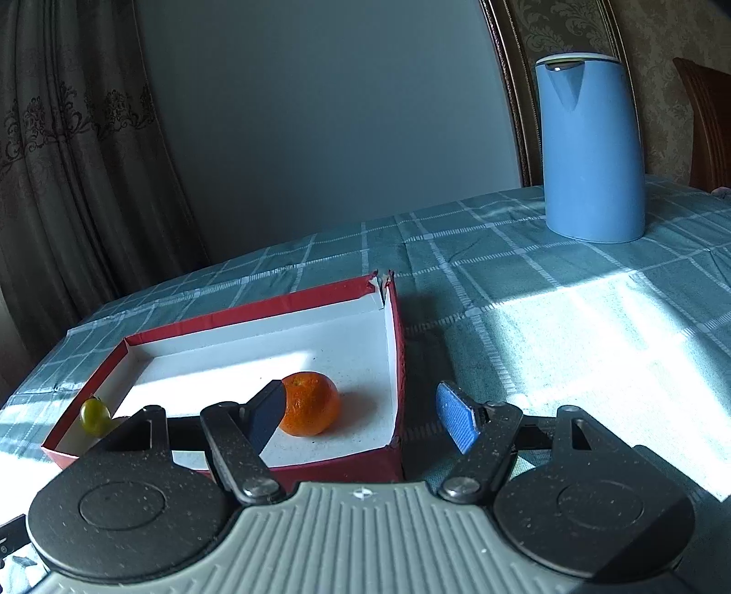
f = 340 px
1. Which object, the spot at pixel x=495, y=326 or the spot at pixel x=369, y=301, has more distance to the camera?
the spot at pixel x=369, y=301
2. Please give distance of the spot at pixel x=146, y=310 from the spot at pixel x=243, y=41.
989 millimetres
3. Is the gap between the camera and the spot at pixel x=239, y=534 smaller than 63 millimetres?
yes
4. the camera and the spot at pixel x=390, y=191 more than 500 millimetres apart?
yes
